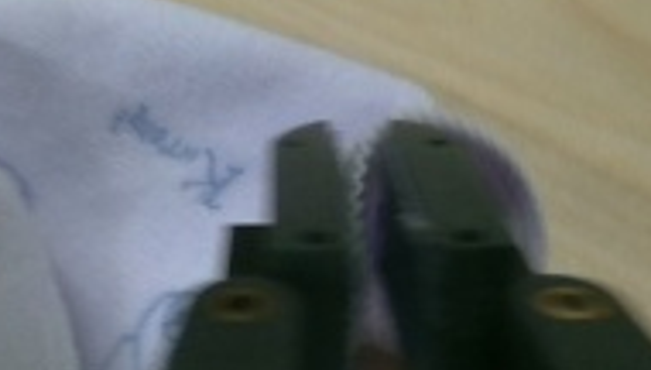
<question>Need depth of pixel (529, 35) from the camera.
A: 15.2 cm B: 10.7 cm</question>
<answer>A</answer>
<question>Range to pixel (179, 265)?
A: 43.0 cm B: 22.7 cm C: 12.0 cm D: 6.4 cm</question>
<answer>C</answer>
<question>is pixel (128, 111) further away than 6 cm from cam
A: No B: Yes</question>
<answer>B</answer>
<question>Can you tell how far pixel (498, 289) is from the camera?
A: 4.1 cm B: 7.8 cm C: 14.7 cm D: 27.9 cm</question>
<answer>B</answer>
